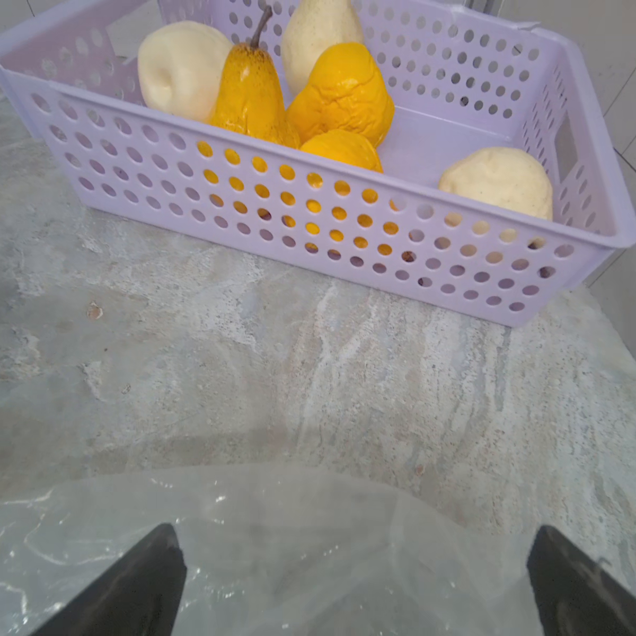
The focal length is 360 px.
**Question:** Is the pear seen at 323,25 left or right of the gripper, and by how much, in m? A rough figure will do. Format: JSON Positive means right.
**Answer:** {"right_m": -0.03}

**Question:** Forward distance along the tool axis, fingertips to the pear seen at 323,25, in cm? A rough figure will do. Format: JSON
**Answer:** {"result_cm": 29}

